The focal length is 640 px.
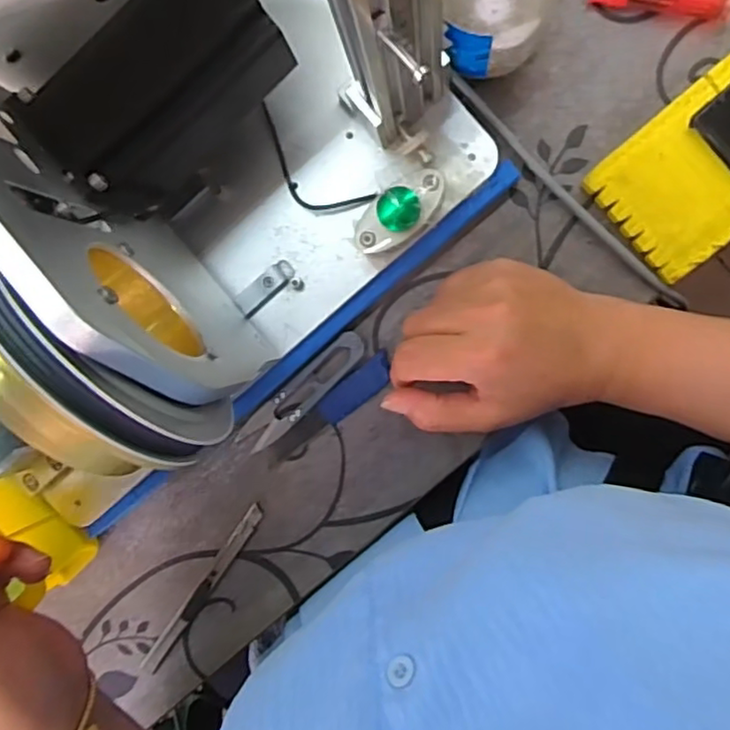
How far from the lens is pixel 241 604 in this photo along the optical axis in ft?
1.412

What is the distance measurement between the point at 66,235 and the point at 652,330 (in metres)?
0.282

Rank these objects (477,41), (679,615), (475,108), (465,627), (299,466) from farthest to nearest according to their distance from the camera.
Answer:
1. (299,466)
2. (475,108)
3. (477,41)
4. (465,627)
5. (679,615)

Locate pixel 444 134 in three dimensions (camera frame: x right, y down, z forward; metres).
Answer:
(0.046, -0.132, 0.366)

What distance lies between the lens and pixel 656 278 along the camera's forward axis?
14.79 inches

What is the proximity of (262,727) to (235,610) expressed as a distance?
6.00 inches

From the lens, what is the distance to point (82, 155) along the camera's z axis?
0.943 ft

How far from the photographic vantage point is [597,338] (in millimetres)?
334

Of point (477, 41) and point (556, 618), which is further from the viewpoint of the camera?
point (477, 41)

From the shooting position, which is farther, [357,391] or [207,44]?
[357,391]

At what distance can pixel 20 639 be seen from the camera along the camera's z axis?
0.308 m

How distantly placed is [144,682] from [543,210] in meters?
0.410

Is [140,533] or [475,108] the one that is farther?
[140,533]

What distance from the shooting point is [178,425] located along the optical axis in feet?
0.806

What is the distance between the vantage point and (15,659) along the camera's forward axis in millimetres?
297

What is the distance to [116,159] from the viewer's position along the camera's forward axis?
291 millimetres

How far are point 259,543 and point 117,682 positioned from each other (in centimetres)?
14.9

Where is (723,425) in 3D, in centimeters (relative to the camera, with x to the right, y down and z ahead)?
(18.6, 3.1, 33.1)

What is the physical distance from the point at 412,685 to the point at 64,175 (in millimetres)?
265

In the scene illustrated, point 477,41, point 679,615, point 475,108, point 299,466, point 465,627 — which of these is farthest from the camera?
point 299,466

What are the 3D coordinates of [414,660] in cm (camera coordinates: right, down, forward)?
(2.1, 12.4, 26.8)

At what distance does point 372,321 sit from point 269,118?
0.437 feet

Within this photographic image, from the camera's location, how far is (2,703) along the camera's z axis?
0.964ft
